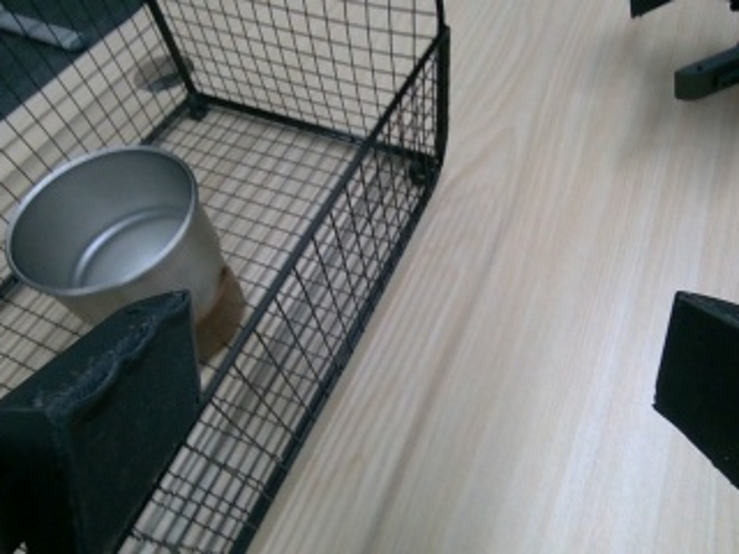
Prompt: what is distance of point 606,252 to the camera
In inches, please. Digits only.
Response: 11.4

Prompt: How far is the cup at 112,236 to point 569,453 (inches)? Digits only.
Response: 9.8

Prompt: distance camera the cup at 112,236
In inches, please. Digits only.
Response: 10.1

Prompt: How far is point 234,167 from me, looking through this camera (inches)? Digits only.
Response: 13.7

